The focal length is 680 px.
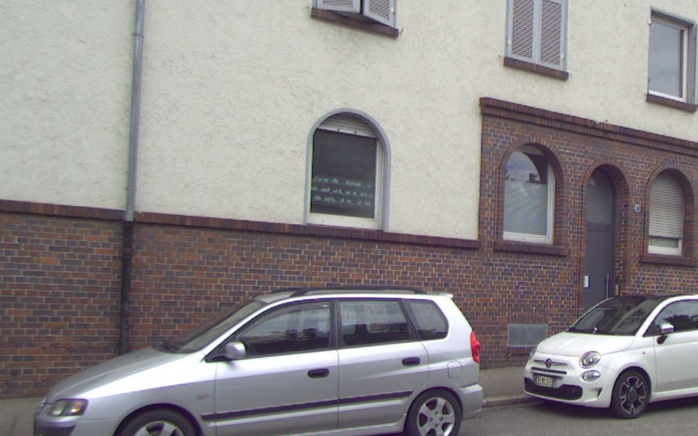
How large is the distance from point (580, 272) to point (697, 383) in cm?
456

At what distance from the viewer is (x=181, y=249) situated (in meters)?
9.76

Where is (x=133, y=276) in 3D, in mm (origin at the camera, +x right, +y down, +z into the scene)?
(-2790, 754, 9524)

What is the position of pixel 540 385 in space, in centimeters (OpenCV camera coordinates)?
(237, 200, 809)

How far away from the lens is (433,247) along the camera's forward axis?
11239 mm

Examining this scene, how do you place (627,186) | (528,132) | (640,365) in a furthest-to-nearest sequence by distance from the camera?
1. (627,186)
2. (528,132)
3. (640,365)

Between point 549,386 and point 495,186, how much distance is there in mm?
4339

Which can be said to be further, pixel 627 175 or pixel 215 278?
pixel 627 175

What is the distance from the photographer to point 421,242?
11124 millimetres

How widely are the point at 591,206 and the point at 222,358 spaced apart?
9.41m

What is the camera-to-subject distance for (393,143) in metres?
11.2

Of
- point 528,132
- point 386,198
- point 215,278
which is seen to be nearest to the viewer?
point 215,278

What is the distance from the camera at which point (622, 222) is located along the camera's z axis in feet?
41.8

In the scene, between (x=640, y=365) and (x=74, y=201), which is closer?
(x=640, y=365)

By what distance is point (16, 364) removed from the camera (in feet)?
29.5

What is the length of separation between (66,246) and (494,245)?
650 cm

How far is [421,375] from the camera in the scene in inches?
253

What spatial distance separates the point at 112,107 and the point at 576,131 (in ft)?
25.8

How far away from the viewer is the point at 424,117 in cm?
1139

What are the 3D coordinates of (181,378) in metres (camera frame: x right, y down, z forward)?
(-1.31, 1.24, 5.63)

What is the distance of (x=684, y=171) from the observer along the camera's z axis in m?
13.5

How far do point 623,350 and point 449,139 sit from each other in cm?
496
